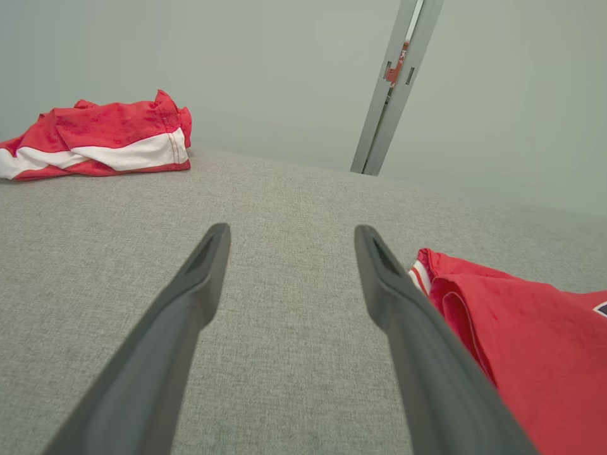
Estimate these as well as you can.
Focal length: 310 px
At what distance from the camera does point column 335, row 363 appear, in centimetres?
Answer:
The estimated depth of point column 335, row 363 from the camera is 20.3 centimetres.
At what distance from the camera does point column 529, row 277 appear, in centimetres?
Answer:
The estimated depth of point column 529, row 277 from the camera is 31.7 centimetres.
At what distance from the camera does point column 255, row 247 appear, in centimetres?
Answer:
The estimated depth of point column 255, row 247 from the camera is 27.0 centimetres.
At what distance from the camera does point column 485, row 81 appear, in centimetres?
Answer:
The estimated depth of point column 485, row 81 from the camera is 67.5 centimetres.
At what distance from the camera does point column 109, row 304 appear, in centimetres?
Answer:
The estimated depth of point column 109, row 304 from the camera is 19.9 centimetres.
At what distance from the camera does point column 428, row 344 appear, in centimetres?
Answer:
The estimated depth of point column 428, row 344 from the camera is 6.7 centimetres.
